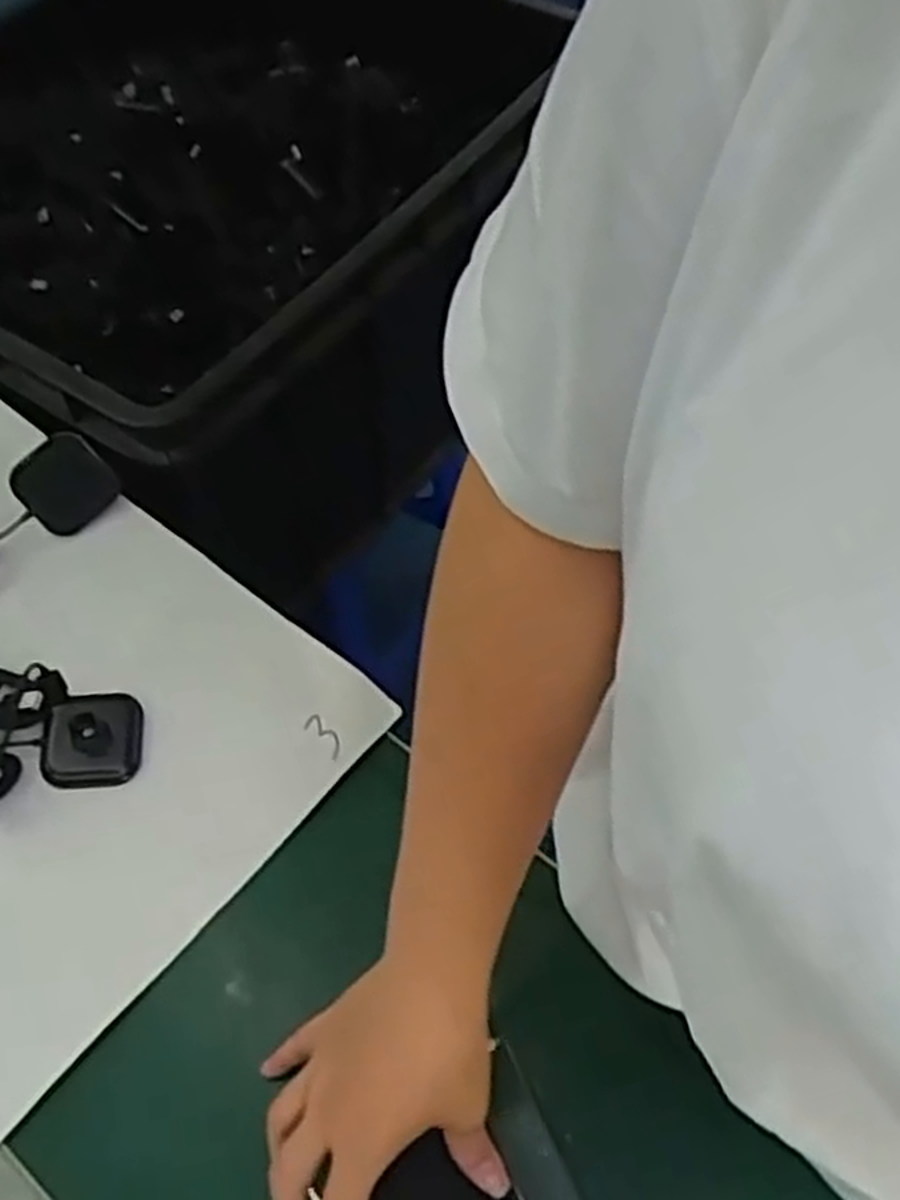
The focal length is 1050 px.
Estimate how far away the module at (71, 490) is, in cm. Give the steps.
Edge pixels: (35, 448), (95, 520)
Real size ≈ 6.5 cm
Size in the image = √((95 - 35)² + (520 - 448)²) = 94 px
Depth = focal length × real size / size in the image = 1050 × 6.5 / 94 = 72.6 cm
